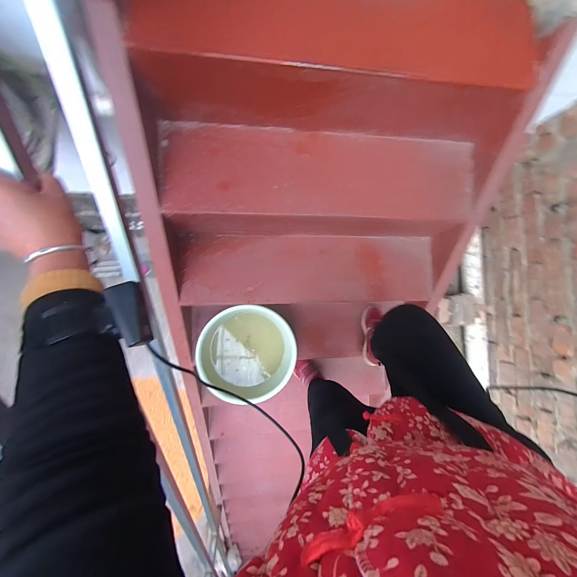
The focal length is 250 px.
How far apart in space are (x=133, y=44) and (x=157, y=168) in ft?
0.720

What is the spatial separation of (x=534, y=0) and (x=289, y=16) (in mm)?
562

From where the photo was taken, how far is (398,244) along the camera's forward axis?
89.1 cm

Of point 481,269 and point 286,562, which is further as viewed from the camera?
point 481,269

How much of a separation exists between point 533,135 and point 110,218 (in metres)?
1.276

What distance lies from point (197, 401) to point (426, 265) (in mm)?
1078

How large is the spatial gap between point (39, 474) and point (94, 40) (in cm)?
68.7

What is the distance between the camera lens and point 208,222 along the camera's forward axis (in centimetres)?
81.9

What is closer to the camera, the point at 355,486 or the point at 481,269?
the point at 355,486

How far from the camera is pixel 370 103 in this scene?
2.049ft

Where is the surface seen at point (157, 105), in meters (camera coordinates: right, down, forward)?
(-0.303, -0.424, 0.581)

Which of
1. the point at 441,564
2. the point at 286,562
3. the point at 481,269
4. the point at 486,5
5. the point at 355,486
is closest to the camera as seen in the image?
the point at 441,564

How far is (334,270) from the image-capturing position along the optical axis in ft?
2.963

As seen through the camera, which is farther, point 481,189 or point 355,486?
point 481,189

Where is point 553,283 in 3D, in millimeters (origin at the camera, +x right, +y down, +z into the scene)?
(853, -16, 807)

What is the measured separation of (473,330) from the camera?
1.006 metres

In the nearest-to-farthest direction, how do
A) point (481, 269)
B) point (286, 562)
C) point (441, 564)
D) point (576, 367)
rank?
point (441, 564) → point (286, 562) → point (576, 367) → point (481, 269)

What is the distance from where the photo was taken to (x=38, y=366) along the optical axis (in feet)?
0.768

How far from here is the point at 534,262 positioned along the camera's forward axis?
861mm

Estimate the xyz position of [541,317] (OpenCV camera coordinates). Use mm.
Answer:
(845, 98, 840)

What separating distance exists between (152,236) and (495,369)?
4.278ft

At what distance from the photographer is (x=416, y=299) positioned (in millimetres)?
920

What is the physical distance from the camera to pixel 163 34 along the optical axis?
501 millimetres
